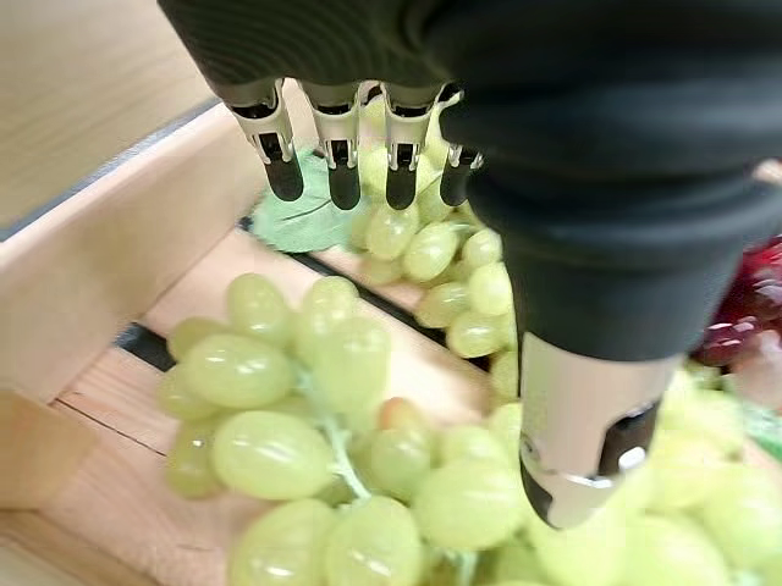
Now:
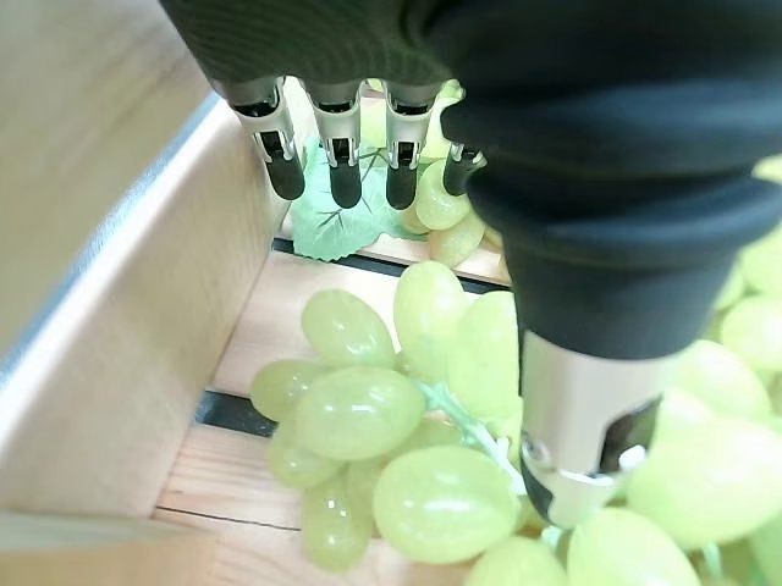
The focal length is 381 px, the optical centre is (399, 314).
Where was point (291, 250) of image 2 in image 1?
[252, 233]
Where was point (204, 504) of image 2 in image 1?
[97, 410]
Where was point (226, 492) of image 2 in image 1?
[118, 407]
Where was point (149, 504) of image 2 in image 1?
[51, 394]
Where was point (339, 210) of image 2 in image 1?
[303, 212]
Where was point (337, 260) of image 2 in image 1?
[289, 253]
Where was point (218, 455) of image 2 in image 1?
[123, 376]
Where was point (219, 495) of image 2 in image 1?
[112, 407]
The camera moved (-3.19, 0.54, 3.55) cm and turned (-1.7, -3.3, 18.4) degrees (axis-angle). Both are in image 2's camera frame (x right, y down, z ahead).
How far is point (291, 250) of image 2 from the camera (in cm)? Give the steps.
In image 1: (252, 233)
Lens distortion: small
With the camera's turn undone = (252, 233) rotated by (1.7, 3.3, -18.4) degrees = (256, 270)
Shift in x = 256 − 291 = -35 px
Pixels from centre = 256 − 399 = -143 px
Depth = (focal length × move right − pixels from centre × move ahead) ÷ shift = (381 × (-3.19) − (-143) × 3.55) ÷ (-35) = (-1215.39 − (-507.65)) ÷ (-35) = -707.74 ÷ (-35) = 20.2 cm
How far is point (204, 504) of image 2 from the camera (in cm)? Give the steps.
In image 1: (97, 410)
Lens distortion: small
With the camera's turn undone = (97, 410) rotated by (1.7, 3.3, -18.4) degrees = (175, 477)
Shift in x = 175 − 204 = -29 px
Pixels from centre = 175 − 399 = -224 px
Depth = (focal length × move right − pixels from centre × move ahead) ÷ shift = (381 × (-3.19) − (-224) × 3.55) ÷ (-29) = (-1215.39 − (-795.2)) ÷ (-29) = -420.19 ÷ (-29) = 14.5 cm
